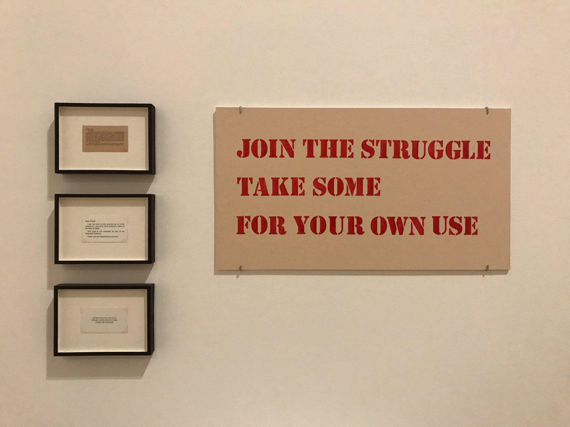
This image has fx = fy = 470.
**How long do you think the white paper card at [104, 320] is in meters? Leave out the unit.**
0.089

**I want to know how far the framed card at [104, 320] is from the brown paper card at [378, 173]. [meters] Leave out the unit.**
0.597

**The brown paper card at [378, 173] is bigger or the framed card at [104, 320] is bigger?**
brown paper card

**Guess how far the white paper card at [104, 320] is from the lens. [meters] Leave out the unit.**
0.897

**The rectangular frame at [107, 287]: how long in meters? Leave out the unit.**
0.190

